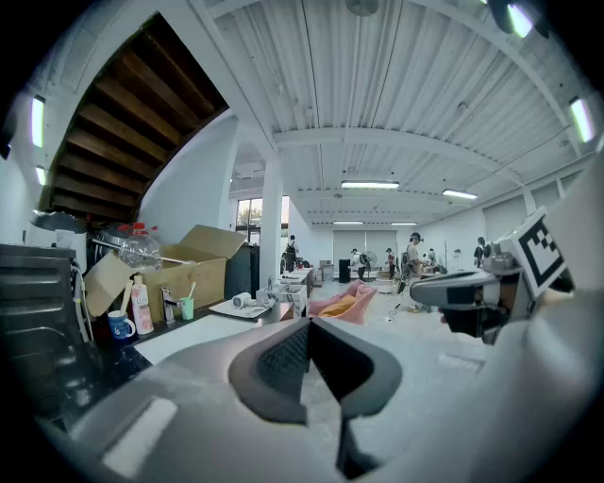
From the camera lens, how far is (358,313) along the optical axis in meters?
1.169

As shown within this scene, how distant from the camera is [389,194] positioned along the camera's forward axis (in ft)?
10.566

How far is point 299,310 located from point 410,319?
2170 mm

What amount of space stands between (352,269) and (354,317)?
4674 mm

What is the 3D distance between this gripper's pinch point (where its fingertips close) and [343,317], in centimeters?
123.6

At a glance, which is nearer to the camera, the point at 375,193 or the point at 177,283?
the point at 177,283

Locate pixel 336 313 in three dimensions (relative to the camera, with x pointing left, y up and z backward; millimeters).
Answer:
(-295, -671, -1300)

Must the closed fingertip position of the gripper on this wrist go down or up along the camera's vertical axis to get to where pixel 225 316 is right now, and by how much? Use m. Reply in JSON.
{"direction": "down", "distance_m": 0.301}

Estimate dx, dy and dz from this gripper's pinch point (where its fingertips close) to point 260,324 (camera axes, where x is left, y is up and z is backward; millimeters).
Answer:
(212, -294, -455)

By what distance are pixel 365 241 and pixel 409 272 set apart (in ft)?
9.649

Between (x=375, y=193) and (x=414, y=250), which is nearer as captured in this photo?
(x=414, y=250)

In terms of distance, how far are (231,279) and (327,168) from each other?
2493 mm

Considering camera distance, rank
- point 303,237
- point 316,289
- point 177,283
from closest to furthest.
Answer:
1. point 177,283
2. point 316,289
3. point 303,237

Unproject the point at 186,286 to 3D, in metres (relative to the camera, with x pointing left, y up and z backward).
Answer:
(0.605, -0.208, -0.581)

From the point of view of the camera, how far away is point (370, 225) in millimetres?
4967

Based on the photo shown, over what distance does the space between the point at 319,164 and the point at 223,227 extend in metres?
2.082

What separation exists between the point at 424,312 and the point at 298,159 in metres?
3.783

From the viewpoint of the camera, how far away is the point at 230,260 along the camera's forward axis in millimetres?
1356

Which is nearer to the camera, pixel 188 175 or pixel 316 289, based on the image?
pixel 188 175

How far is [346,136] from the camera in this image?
149.2 centimetres

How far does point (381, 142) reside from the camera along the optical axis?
154.1cm

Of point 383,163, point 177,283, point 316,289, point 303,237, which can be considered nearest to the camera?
point 177,283

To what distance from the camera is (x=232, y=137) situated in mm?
1179

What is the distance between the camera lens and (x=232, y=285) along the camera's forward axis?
133.5 centimetres

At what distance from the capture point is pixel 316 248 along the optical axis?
5206 millimetres

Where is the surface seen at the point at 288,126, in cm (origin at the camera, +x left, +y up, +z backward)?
(24.3, 161.3, -159.8)

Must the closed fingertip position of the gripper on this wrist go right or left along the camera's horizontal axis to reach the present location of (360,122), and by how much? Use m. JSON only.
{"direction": "right", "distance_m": 0.710}
